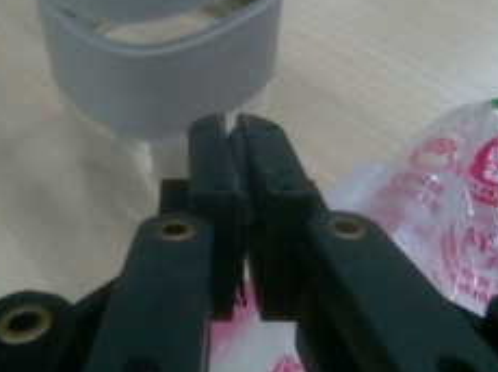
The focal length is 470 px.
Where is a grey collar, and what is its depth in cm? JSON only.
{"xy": [163, 65], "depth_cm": 13.1}
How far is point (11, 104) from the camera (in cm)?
26.1
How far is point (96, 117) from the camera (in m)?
0.16
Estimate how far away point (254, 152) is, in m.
0.09
